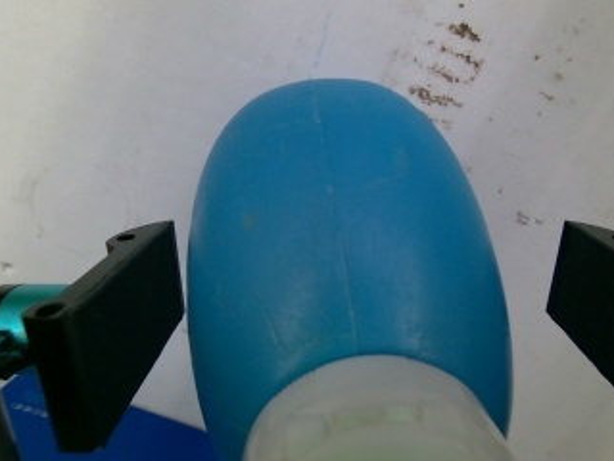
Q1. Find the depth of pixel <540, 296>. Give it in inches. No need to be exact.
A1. Looks like 9 in.

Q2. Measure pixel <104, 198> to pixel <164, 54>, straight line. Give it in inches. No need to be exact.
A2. Roughly 3 in in a straight line.

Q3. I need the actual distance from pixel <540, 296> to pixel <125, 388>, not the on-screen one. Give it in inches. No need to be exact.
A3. roughly 9 in

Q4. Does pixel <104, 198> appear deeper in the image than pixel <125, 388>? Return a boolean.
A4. True

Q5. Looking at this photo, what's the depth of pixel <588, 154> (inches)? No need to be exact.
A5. 9 in.

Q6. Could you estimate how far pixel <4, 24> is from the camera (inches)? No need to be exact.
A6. About 8 in from the camera.

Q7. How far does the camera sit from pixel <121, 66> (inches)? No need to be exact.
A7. Roughly 8 in.

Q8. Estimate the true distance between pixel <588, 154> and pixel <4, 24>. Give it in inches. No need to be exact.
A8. About 12 in apart.

